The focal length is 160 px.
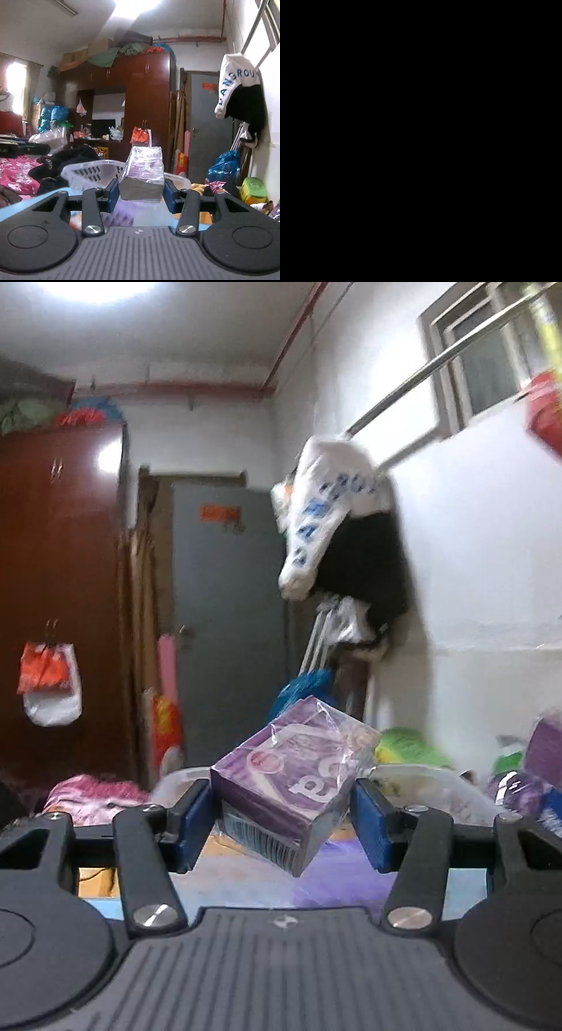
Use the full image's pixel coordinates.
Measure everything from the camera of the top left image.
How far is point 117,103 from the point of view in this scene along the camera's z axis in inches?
131.99

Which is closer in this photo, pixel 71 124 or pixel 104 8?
pixel 104 8

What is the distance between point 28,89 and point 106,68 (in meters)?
2.008

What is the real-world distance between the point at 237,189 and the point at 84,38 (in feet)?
13.689

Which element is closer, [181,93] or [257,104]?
[257,104]

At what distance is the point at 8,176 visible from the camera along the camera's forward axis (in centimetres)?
99.0

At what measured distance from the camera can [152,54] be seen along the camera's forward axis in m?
2.535

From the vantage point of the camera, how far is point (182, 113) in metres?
2.784

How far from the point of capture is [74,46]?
352.3cm

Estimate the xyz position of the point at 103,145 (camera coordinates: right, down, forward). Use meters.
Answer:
(-0.678, 0.093, 2.982)

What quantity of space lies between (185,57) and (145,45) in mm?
849

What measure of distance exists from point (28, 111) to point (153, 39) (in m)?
3.259

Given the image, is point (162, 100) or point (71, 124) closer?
point (162, 100)

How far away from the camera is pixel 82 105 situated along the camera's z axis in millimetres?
3315

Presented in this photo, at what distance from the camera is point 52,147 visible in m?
0.228

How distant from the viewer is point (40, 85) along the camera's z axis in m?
3.329

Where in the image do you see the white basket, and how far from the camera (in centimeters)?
(91,172), 45.3 centimeters

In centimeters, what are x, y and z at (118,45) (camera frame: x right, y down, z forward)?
(-43.1, -191.1, 284.6)
